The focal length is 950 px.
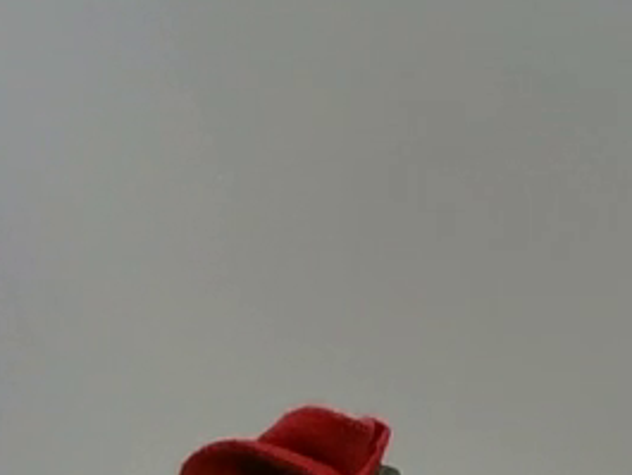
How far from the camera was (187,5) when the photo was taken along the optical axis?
841mm

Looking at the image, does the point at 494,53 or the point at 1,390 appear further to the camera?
the point at 1,390

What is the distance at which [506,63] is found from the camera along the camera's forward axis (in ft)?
2.411

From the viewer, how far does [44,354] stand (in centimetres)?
103.2

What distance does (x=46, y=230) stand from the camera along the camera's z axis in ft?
3.215

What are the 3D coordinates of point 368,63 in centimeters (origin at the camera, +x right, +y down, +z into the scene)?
(4.4, -13.8, 78.4)

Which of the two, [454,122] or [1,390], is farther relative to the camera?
[1,390]

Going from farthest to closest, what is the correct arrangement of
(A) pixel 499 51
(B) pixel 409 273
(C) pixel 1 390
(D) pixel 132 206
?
(C) pixel 1 390, (D) pixel 132 206, (B) pixel 409 273, (A) pixel 499 51

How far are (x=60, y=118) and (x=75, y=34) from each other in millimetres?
81

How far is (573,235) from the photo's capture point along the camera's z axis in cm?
74.7

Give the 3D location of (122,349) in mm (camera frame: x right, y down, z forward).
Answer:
(-197, 117, 981)

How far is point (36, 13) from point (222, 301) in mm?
311

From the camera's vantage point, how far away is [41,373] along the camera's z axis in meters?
1.040

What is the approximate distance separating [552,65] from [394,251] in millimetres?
204

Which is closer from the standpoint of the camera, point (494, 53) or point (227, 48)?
point (494, 53)

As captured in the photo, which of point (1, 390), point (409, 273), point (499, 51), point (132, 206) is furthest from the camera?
point (1, 390)

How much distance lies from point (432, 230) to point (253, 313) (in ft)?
0.665

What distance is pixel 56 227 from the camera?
3.196ft

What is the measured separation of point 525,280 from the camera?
773 millimetres

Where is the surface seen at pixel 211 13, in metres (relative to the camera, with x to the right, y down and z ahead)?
(-0.086, -0.186, 0.834)

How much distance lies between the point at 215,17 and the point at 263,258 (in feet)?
0.692

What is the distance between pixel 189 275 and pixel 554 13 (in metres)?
0.415

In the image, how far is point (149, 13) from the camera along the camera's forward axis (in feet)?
2.821
